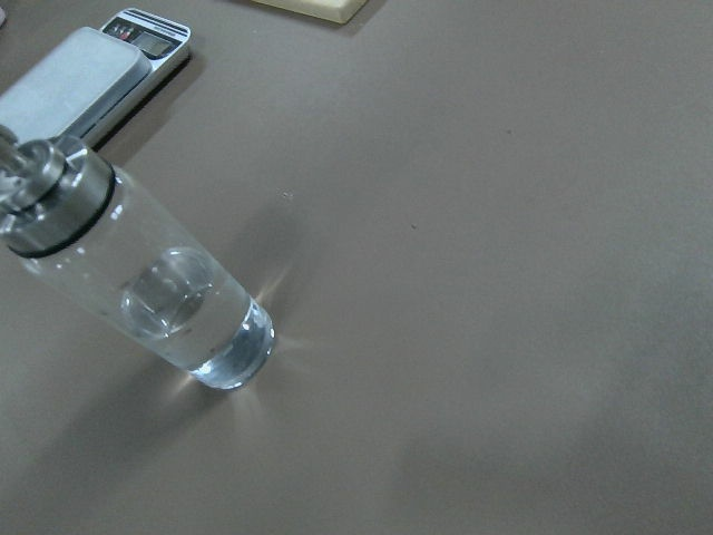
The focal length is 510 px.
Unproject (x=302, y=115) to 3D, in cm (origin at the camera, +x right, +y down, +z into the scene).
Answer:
(-4.7, -12.7, 43.4)

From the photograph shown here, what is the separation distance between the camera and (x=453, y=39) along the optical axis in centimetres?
42.1

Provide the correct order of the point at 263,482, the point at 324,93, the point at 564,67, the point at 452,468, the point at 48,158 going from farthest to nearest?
the point at 324,93 > the point at 564,67 > the point at 263,482 > the point at 452,468 > the point at 48,158

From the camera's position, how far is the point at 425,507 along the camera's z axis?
0.832ft

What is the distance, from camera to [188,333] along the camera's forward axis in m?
0.26

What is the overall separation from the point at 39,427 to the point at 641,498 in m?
0.37

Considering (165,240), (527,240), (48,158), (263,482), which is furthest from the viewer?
(527,240)

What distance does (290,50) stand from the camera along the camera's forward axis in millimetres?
487

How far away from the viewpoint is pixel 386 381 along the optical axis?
293 mm

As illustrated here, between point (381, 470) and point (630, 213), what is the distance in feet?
0.66

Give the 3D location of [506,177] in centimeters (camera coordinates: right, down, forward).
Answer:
(9.7, -5.8, 33.7)

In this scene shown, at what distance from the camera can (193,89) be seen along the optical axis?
504 millimetres

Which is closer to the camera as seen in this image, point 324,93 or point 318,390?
point 318,390

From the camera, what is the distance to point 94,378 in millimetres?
362

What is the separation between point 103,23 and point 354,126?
44.2 centimetres

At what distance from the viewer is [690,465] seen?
0.23 meters

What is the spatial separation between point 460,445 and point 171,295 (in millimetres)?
162

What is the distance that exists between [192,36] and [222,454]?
1.485ft

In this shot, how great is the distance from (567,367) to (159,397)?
250 millimetres

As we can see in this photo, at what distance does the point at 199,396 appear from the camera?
0.33 meters

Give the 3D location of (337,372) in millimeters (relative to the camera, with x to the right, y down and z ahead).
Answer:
(-12, 63, 305)

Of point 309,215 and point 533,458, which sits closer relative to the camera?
point 533,458

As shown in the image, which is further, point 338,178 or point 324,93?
point 324,93
